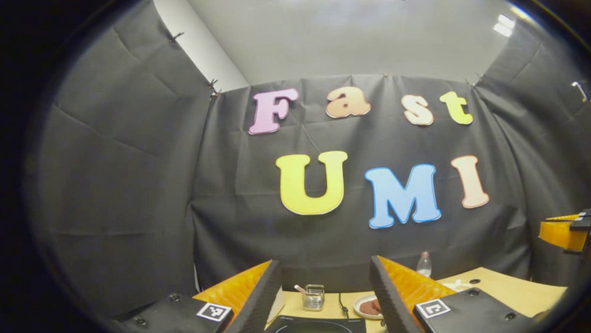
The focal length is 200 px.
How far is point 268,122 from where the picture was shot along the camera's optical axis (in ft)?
3.754

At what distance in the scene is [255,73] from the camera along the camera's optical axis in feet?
8.759

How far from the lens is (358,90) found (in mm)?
1130

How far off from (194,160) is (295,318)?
1062 millimetres

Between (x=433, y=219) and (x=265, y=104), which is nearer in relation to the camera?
(x=433, y=219)

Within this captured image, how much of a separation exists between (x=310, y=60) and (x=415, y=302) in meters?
2.958

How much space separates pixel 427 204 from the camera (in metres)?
0.755

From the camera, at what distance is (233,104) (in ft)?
4.236

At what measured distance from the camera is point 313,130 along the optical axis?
1060 millimetres

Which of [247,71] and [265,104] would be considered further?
[247,71]

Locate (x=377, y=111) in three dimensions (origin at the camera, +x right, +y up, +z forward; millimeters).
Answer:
(477, 380, 1025)

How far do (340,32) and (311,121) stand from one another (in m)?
1.913

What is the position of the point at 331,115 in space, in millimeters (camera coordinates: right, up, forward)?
(203, 345, 1078)

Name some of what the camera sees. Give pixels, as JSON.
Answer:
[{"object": "pale wooden table", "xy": [513, 287]}, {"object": "clear plastic bottle", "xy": [425, 264]}]

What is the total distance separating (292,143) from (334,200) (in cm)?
42.0

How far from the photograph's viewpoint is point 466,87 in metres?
0.973

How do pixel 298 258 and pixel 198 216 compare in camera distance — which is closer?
pixel 298 258

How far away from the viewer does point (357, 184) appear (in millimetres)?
878
